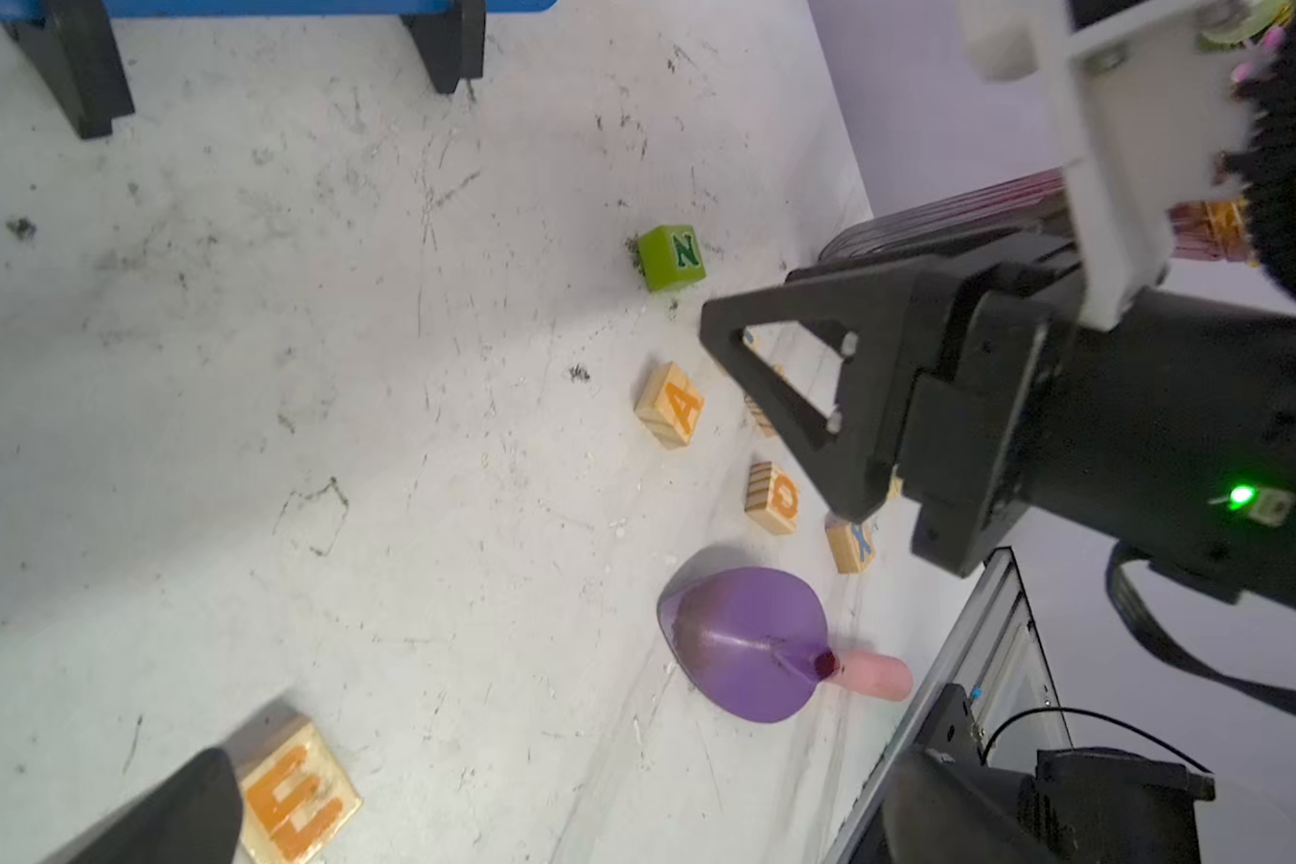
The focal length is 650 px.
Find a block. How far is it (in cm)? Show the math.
Location: (302, 799)
Edge pixels: (255, 766), (328, 843)
Span in pixels = √((328 − 255)² + (843 − 766)²) = 106 px
Physical span ≈ 3.0 cm
Distance = focal length × physical span / span in pixels = 650 × 3.0 / 106 = 18.4 cm
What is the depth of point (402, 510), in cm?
23.4
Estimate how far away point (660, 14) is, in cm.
41.8
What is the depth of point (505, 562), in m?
0.258
